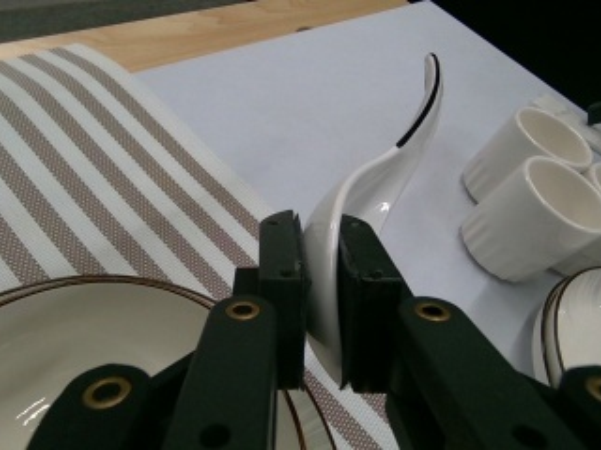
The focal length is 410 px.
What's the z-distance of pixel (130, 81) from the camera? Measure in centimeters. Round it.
29
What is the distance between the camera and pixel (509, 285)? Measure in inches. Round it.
12
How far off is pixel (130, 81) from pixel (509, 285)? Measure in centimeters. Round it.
31
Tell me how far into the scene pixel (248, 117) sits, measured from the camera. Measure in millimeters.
309
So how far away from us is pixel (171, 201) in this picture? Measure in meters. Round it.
0.24
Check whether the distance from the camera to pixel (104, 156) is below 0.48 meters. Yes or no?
yes
